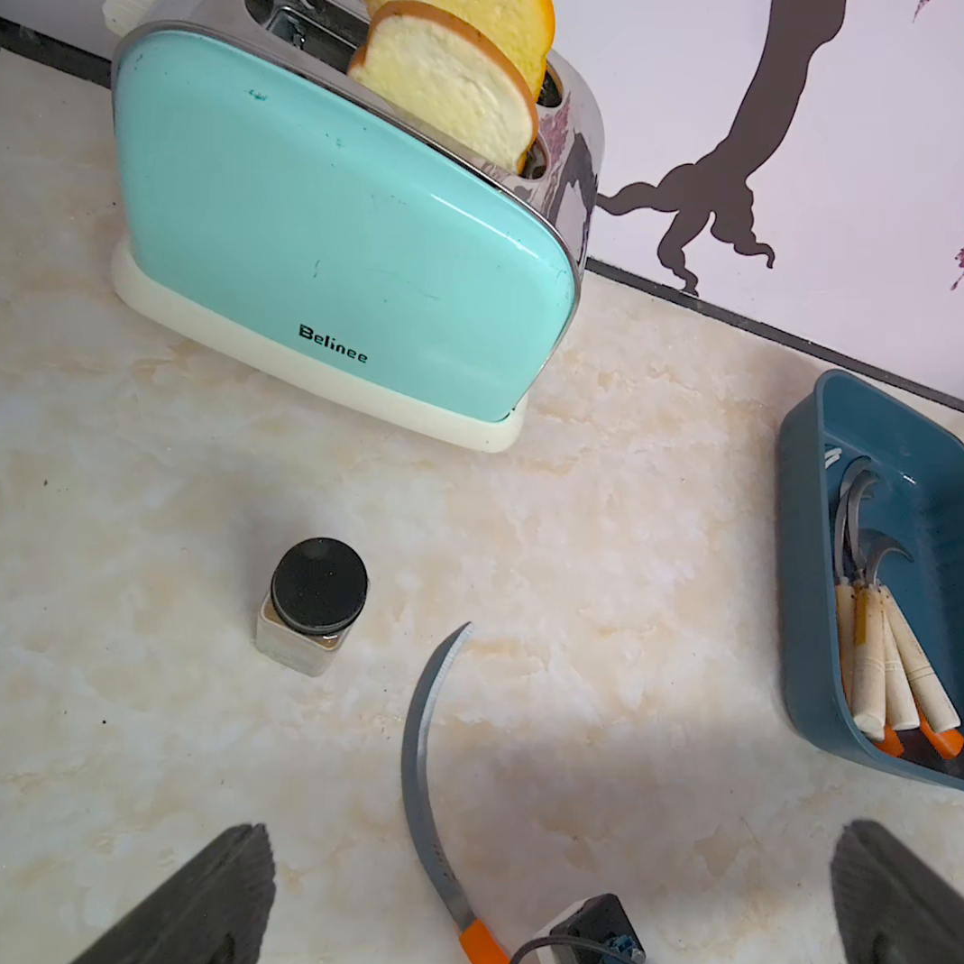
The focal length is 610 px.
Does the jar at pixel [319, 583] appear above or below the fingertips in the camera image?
above

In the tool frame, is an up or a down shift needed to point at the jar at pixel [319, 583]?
down

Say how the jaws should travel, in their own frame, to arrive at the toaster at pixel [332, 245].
left: 11.0 cm, up: 6.5 cm, forward: 27.5 cm

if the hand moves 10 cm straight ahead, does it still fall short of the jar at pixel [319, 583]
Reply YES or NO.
YES

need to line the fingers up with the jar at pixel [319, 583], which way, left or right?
left

